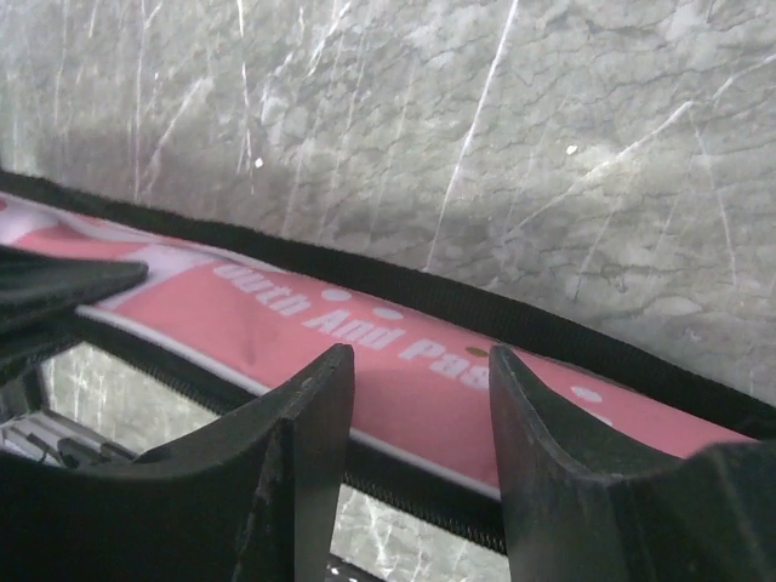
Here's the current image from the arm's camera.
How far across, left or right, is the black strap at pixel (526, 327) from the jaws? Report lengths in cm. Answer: 4.5 to the right
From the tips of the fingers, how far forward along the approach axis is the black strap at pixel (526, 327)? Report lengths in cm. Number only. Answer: 5.9
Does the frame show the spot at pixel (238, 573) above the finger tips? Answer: no
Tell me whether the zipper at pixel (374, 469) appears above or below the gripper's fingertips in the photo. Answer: below
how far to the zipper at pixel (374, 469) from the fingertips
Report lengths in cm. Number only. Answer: 3.3
